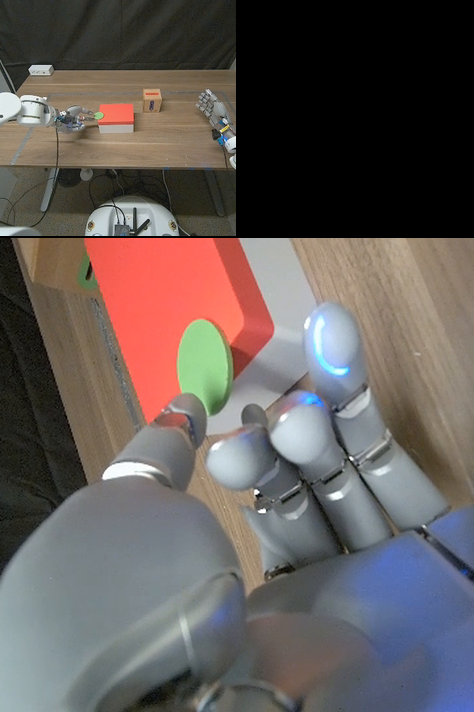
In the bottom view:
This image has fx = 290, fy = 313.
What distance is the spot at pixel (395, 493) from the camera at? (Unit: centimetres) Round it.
Roughly 9 cm.
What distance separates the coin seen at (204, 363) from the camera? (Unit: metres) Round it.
Estimated at 0.16 m.
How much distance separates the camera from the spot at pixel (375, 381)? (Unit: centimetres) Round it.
17 cm.
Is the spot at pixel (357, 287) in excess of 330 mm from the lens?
No.
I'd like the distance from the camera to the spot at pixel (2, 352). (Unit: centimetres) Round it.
Depth: 64 cm.
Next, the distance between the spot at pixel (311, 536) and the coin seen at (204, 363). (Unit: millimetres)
approx 104 mm
